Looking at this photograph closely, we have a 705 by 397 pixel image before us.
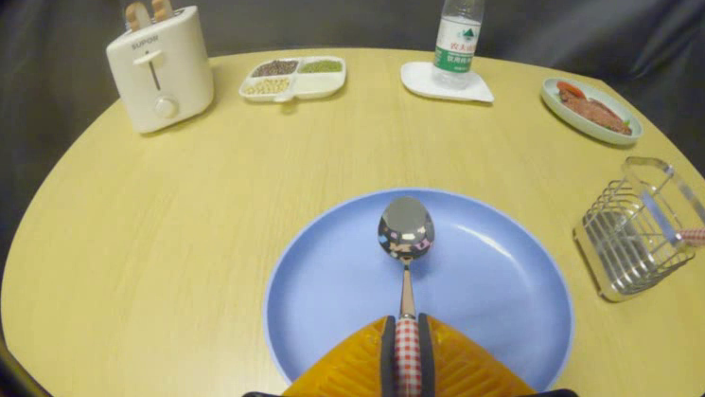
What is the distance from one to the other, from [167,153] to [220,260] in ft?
0.679

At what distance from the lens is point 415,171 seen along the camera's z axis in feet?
1.033

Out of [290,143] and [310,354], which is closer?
[310,354]

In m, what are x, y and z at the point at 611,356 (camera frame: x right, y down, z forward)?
(0.196, 0.149, 0.148)

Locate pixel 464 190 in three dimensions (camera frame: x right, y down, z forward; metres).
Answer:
(0.110, -0.009, 0.293)

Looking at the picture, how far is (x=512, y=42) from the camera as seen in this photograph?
59.9cm

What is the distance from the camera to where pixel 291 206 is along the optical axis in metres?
0.283

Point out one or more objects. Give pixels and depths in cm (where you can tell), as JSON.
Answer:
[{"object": "wooden table", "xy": [159, 262], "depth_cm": 23.7}, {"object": "blue plate", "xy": [500, 290], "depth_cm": 20.0}, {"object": "white toaster", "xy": [161, 73]}, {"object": "divided snack tray", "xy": [293, 78], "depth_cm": 44.2}, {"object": "spoon", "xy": [406, 228], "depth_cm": 19.3}, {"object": "water bottle", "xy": [460, 29]}]

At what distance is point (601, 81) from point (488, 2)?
16.21 inches

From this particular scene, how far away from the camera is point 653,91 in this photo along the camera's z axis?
57.2 cm

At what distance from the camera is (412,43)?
63.2 cm

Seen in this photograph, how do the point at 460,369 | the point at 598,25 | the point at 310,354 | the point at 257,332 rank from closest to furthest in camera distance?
the point at 460,369 < the point at 310,354 < the point at 257,332 < the point at 598,25

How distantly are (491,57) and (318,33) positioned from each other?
0.430 m

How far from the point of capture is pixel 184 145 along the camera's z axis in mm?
355

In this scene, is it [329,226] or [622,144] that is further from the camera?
[622,144]

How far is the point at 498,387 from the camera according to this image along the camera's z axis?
72 mm

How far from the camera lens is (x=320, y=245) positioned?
0.752 feet

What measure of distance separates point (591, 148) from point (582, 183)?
11.4 centimetres
